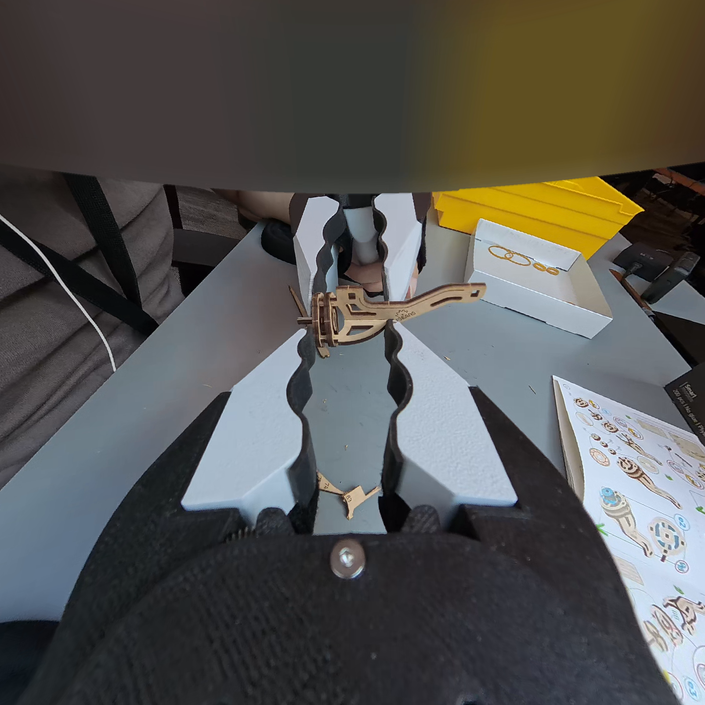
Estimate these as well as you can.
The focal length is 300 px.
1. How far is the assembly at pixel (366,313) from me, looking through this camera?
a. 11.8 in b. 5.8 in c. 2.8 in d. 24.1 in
b. 5.8 in
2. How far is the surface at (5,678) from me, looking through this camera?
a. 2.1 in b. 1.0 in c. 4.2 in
c. 4.2 in
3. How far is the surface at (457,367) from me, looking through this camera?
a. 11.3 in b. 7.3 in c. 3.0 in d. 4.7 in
a. 11.3 in
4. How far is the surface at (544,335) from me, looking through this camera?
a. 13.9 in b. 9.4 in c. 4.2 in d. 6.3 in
a. 13.9 in
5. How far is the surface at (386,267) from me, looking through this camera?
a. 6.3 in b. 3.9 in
a. 6.3 in
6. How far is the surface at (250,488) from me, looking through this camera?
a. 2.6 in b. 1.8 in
a. 2.6 in
